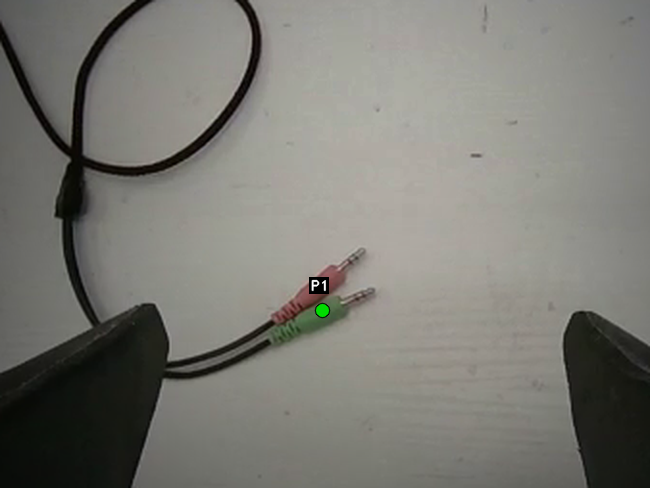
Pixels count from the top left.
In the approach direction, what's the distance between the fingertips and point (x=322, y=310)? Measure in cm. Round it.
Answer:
10
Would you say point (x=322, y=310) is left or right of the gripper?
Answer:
left
